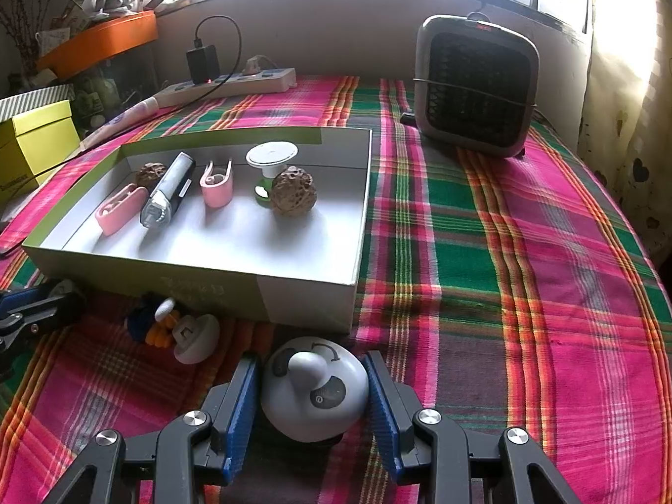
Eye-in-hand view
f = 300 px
(1) Would the brown wrinkled walnut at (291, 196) be too wide for fingers opened to 0.05 m?
Solution: nope
(2) I need the image direction: is the small heater up or down from the brown wrinkled walnut in this shot?
Solution: up
(3) For the shallow green-rimmed box at (239, 258) to reach the location of the brown wrinkled walnut at (291, 196), what distances along the camera's left/right, up/down and forward/back are needed? Use m. A rough figure will do.
Solution: 0.03 m right, then 0.04 m up, then 0.00 m forward
(4) In the photo, is the brown wrinkled walnut right or left of the small heater?
Solution: left
